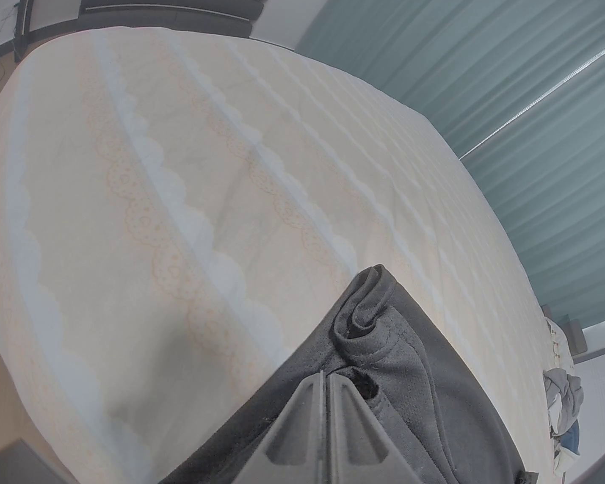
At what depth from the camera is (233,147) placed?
147mm

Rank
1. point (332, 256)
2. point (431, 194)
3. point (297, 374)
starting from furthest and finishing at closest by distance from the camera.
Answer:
point (431, 194) → point (332, 256) → point (297, 374)

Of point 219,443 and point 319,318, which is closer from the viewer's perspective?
point 219,443

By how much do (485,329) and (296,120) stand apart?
35.4 centimetres

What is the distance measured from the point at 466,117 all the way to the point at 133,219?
67.61 inches

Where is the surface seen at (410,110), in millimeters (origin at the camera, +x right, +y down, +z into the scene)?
(439, -570, 797)

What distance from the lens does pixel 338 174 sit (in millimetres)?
198

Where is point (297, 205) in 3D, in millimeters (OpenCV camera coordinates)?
(-3, -25, 150)

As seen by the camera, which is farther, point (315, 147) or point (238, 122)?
point (315, 147)

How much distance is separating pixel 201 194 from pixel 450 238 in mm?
323

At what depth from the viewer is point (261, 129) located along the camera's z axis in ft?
0.573

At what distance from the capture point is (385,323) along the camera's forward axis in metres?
0.108

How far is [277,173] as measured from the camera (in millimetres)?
156

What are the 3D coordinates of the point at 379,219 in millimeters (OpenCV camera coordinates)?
(70, -22, 196)

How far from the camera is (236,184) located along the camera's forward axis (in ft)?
0.432

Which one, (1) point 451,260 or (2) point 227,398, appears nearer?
(2) point 227,398

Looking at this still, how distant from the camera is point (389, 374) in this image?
9.5 cm

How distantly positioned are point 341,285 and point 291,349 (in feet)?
0.175

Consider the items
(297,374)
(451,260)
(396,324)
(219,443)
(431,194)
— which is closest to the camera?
(219,443)

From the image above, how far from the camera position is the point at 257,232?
0.123 meters

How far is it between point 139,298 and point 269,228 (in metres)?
0.076

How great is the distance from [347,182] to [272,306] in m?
0.140

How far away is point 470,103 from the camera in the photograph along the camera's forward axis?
1049 mm
